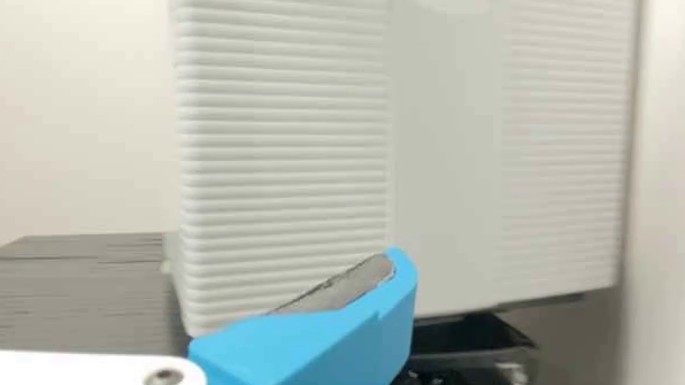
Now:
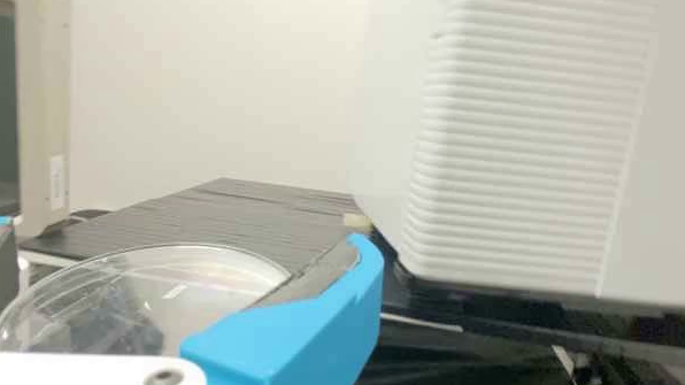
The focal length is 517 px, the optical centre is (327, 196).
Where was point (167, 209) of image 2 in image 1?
out of view
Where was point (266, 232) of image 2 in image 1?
[57, 302]
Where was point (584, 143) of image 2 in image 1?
[345, 165]
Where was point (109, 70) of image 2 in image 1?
out of view
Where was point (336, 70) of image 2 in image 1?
[143, 102]
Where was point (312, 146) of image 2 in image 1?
[129, 186]
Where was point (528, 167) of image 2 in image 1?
[294, 198]
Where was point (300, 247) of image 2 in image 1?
[96, 314]
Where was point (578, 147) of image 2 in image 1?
[341, 171]
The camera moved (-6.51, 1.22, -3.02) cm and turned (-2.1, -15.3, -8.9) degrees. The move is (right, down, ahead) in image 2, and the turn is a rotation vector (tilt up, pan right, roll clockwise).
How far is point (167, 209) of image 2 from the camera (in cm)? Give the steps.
In image 1: out of view, so can't triangulate
Depth by eye ≈ 72.8 cm
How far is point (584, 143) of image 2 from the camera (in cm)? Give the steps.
In image 1: (345, 165)
Lens distortion: small
Corrected for the turn = (345, 165) rotated by (2.1, 15.3, 8.9) degrees = (494, 158)
Parallax in x = 494 - 584 = -90 px
Pixels from centre = 494 - 327 = 167 px
Depth = (focal length × move right - pixels from centre × move ahead) / parallax = (517 × (-6.51) - 167 × (-3.02)) / (-90) = (-3365.67 - (-504.34)) / (-90) = -2861.33 / (-90) = 31.8 cm
